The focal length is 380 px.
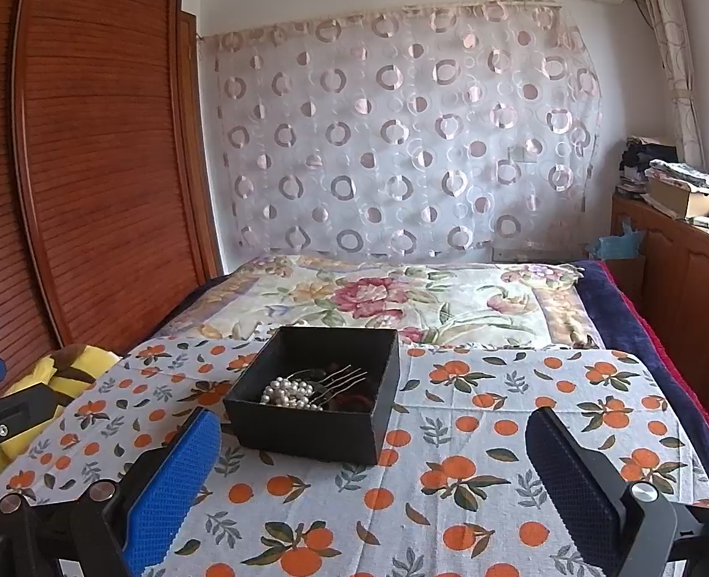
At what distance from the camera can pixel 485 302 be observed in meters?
1.124

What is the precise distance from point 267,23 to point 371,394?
2.371 metres

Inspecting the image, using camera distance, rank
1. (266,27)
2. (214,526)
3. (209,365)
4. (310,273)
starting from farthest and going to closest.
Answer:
1. (266,27)
2. (310,273)
3. (209,365)
4. (214,526)

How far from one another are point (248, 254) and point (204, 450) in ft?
7.967

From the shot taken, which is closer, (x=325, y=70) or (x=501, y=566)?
(x=501, y=566)

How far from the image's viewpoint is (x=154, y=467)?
76 mm

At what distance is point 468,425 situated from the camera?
1.001 ft

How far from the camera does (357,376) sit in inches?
13.00

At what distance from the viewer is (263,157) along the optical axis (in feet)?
7.121

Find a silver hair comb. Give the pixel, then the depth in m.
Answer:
(342,381), 0.337 m

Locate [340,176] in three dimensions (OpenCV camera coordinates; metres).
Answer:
(-0.085, -0.650, 2.127)

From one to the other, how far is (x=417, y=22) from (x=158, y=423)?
2.179m

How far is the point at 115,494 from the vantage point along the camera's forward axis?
0.205ft

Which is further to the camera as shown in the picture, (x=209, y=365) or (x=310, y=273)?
(x=310, y=273)

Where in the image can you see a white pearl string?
(290,393)

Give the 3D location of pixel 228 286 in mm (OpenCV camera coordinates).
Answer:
(-469, -10, 1352)

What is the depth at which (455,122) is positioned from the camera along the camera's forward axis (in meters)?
1.879

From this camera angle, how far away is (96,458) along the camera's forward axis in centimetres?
28.8

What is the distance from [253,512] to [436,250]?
6.727 ft
